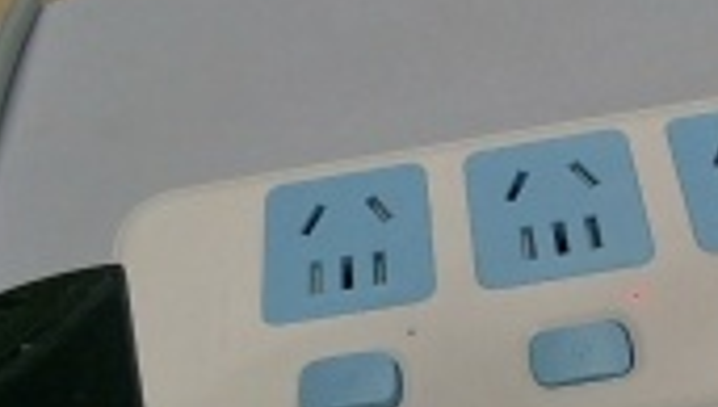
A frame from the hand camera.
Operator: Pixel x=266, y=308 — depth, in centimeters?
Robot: ~18.1 cm
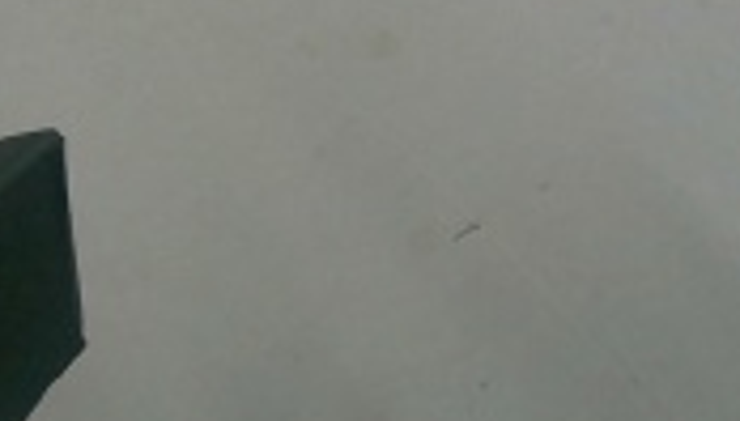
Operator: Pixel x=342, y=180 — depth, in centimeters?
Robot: ~23.9 cm
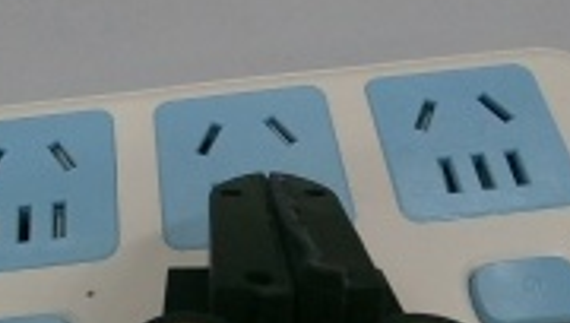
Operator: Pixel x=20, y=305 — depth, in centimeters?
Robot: ~11.0 cm
